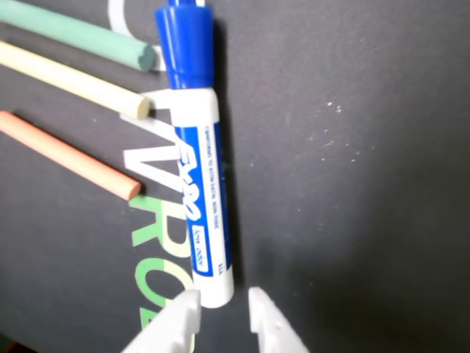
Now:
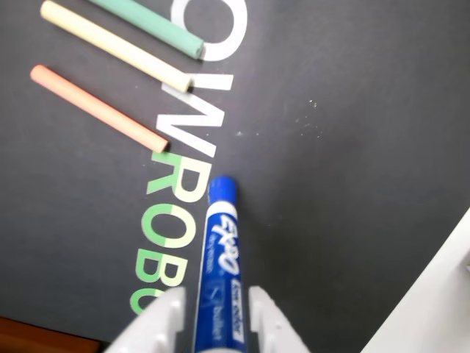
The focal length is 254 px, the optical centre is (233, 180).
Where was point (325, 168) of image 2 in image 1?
[375, 211]
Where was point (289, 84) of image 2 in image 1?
[287, 81]
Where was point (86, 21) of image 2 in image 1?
[25, 54]
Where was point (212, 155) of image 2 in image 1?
[196, 197]
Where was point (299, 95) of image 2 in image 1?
[306, 96]
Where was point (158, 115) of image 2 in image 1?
[124, 152]
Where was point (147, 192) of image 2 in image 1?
[134, 244]
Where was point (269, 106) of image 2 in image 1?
[262, 121]
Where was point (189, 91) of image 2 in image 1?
[150, 116]
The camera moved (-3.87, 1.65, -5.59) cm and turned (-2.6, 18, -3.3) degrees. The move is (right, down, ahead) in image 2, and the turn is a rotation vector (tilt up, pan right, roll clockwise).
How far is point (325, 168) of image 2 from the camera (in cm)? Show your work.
In image 1: (375, 211)
Lens distortion: small
With the camera's turn undone = (375, 211) rotated by (2.6, -18, 3.3) degrees = (282, 202)
Shift in x = 282 - 325 = -43 px
Pixels from centre = 282 - 233 = 49 px
Depth = (focal length · move right - pixels from centre · move ahead) / shift = (254 · (-3.87) - 49 · (-5.59)) / (-43) = (-982.98 - (-273.91)) / (-43) = -709.07 / (-43) = 16.5 cm
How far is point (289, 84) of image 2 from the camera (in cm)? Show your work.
In image 1: (287, 81)
Lens distortion: small
With the camera's turn undone = (287, 81) rotated by (2.6, -18, 3.3) degrees = (213, 71)
Shift in x = 213 - 289 = -76 px
Pixels from centre = 213 - 233 = -20 px
Depth = (focal length · move right - pixels from centre · move ahead) / shift = (254 · (-3.87) - (-20) · (-5.59)) / (-76) = (-982.98 - 111.8) / (-76) = -1094.78 / (-76) = 14.4 cm
